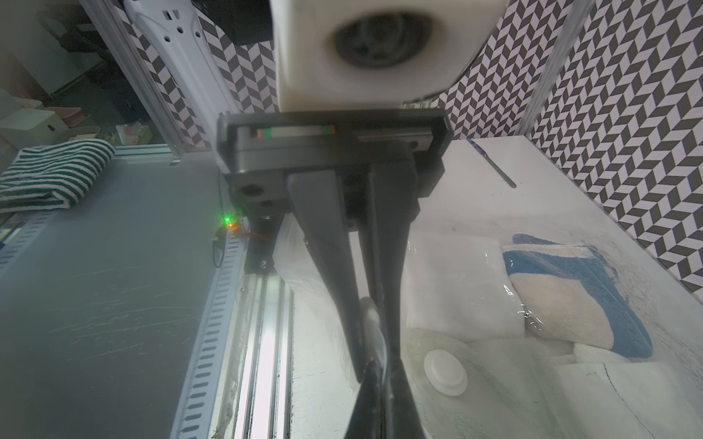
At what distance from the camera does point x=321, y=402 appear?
315 mm.

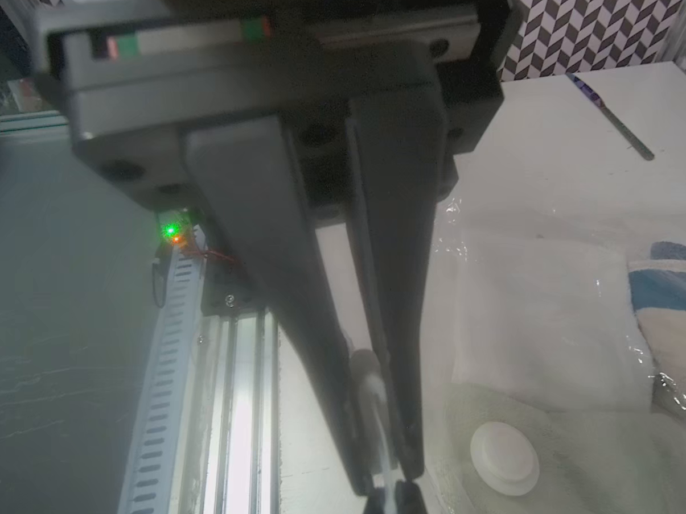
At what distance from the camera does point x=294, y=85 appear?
74 mm.

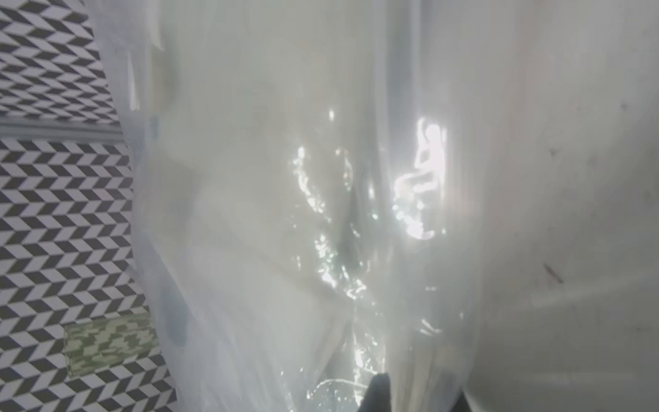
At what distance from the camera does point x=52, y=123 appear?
722 mm.

